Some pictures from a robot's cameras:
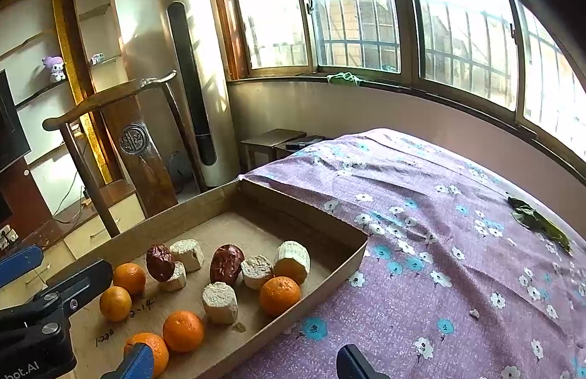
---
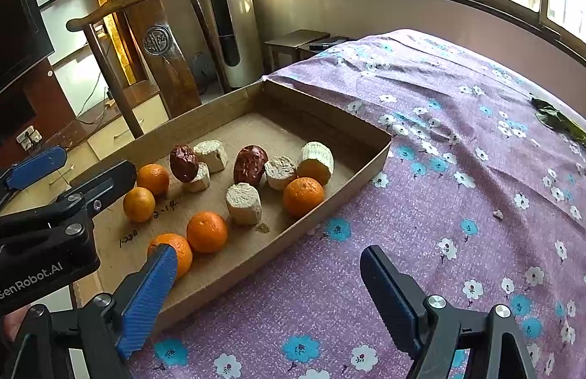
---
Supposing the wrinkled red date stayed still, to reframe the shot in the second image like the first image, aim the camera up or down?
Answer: up
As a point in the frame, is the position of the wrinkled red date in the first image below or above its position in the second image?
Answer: below
